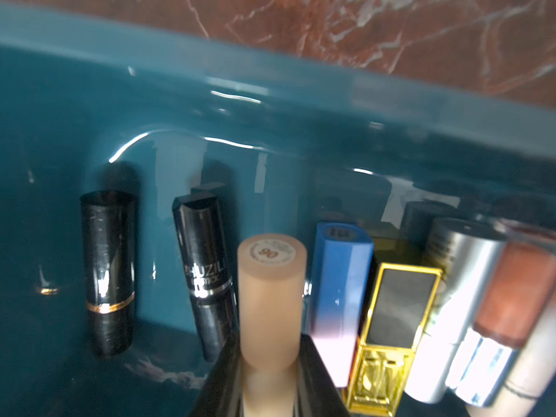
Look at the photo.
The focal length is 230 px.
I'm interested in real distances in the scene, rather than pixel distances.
The distance of point (163,344) from point (116,240) is about 7.1 cm.
In terms of distance to the camera, between point (421,60) and point (163,344) the larger belongs to point (163,344).
The distance from the camera to point (161,151) is 10.0 cm.
